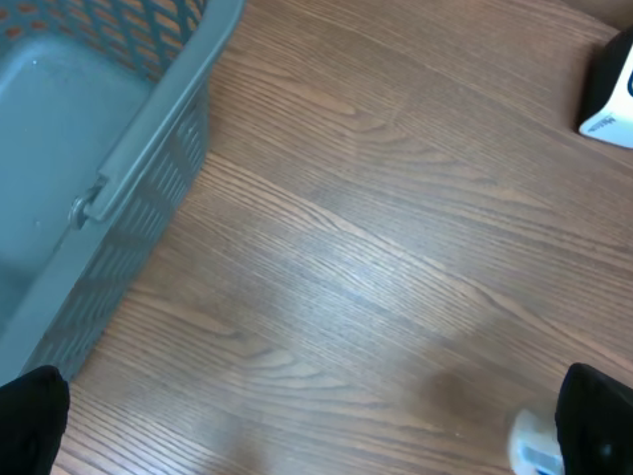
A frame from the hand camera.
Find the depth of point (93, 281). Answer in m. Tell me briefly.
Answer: Point (93, 281) appears at a camera distance of 0.290 m.
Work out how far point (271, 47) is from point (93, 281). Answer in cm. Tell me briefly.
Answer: Point (93, 281) lies at a distance from point (271, 47) of about 34.1 cm.
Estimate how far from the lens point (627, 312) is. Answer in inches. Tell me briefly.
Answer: Measured from the camera, point (627, 312) is 20.3 in away.
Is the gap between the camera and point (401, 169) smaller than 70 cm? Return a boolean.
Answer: True
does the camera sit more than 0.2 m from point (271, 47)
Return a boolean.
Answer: True
